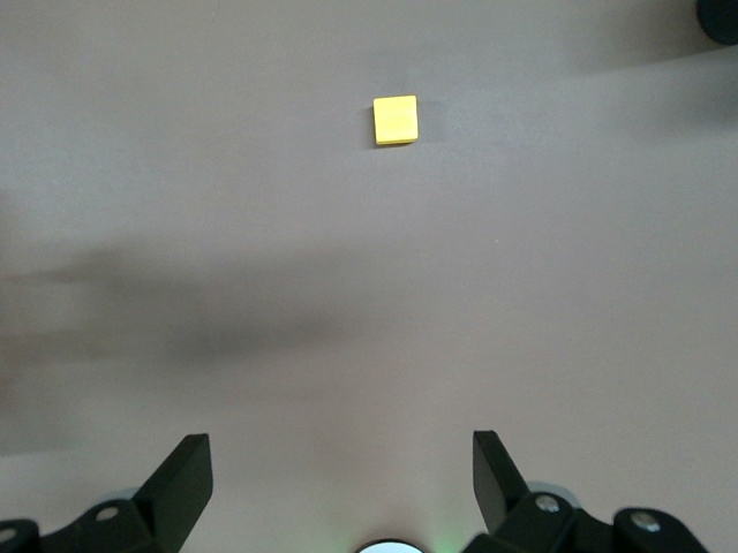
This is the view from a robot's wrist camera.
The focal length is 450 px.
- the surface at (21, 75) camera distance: 21.8 inches
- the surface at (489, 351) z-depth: 24.6 inches
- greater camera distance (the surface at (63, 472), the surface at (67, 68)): the surface at (63, 472)
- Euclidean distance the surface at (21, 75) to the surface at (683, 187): 33.6 inches
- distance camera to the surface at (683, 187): 22.5 inches
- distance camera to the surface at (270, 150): 22.5 inches
